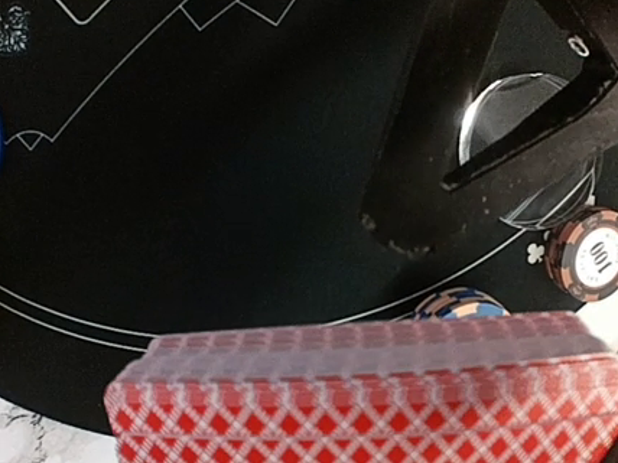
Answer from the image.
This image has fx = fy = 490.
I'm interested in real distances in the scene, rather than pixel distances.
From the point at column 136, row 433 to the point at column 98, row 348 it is 14.7 cm.
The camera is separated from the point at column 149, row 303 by 17.7 cm.
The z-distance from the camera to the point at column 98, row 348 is 18.0 cm.
